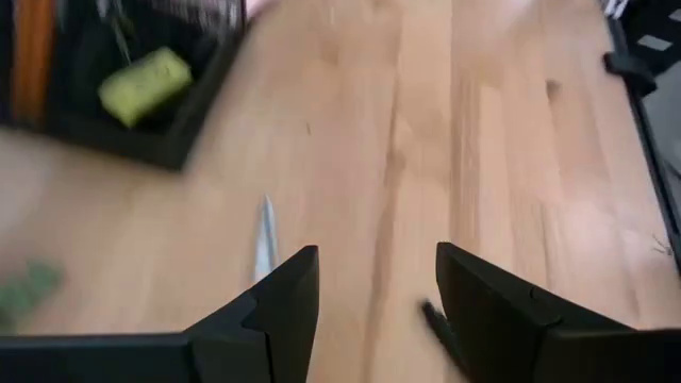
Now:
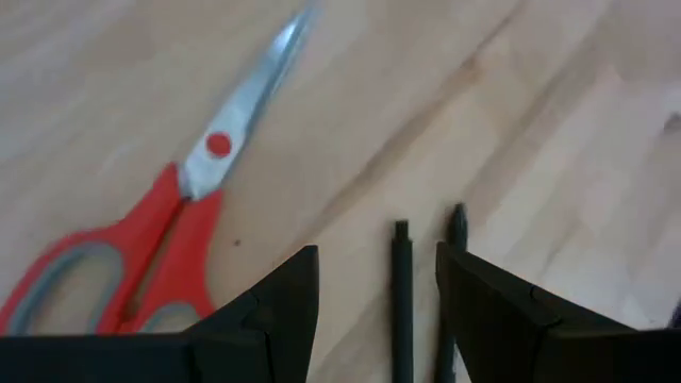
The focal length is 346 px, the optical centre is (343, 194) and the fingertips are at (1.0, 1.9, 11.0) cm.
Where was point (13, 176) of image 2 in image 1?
out of view
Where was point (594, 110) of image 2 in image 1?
[493, 118]
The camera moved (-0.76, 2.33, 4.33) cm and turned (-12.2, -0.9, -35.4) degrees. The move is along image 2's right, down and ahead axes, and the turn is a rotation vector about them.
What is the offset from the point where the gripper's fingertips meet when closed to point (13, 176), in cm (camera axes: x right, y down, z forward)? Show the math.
Same point in image 1: out of view, so can't triangulate
Depth ≈ 11.7 cm
Right of the camera = (x - centre x) · depth / focal length = (13 - 343) · 11.7 / 346 = -11.2 cm
Down from the camera = (y - centre y) · depth / focal length = (176 - 194) · 11.7 / 346 = -0.6 cm
From the fingertips = (right, down, depth) - fingertips = (-11.2, -0.6, 11.7) - (1.0, 1.9, 11.0) = (-12.2, -2.5, 0.7) cm
Is that point where the fingertips would close? no
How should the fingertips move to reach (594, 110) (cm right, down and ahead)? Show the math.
Same point in image 1: (493, 118)
Lens distortion: small
With the camera's turn undone = (493, 118) rotated by (12.2, 0.9, 35.4) degrees = (545, 151)
Disparity in x = 545 - 594 = -49 px
Pixels from centre = 545 - 343 = 202 px
Depth = (focal length · move right - pixels from centre · move ahead) / disparity = (346 · (-0.76) - 202 · 4.33) / (-49) = (-262.96 - 874.66) / (-49) = -1137.62 / (-49) = 23.2 cm
Right of the camera ≈ 17.1 cm
Down from the camera ≈ -5.8 cm
From the fingertips = (right, down, depth) - fingertips = (17.1, -5.8, 23.2) - (1.0, 1.9, 11.0) = (16.1, -7.7, 12.2) cm
Is that point where the fingertips would close? no
